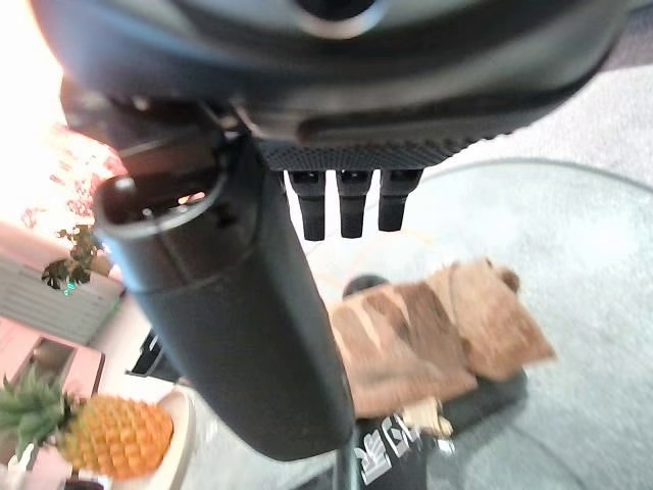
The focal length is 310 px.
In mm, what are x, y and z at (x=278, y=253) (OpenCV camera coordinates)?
(-9, 0, 62)

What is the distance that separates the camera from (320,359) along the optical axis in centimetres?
7.9

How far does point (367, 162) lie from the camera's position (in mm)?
80

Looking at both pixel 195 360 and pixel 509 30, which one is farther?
pixel 195 360

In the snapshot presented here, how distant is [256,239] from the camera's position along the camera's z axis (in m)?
0.057

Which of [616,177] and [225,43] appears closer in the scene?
[225,43]

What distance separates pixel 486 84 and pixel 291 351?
0.204ft

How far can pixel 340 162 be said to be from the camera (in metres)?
0.081

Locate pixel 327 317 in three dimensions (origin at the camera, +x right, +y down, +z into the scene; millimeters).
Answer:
(1, 18, 88)

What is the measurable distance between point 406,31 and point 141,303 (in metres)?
0.061

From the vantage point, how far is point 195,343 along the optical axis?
0.061m

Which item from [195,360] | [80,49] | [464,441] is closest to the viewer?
[80,49]

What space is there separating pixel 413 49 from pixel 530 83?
0.021 m

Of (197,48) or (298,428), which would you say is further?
(298,428)

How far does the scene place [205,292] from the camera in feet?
0.184

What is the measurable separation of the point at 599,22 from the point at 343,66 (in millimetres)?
35

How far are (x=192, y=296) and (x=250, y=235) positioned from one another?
0.050 ft

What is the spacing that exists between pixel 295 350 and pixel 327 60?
57mm

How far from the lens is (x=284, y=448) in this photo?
8.6 centimetres

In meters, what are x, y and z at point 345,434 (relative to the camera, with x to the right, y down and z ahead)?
(0.007, 0.056, 0.096)

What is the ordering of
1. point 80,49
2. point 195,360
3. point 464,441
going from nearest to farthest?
point 80,49
point 195,360
point 464,441

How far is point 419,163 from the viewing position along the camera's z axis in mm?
80

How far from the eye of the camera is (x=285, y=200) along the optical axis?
71 mm
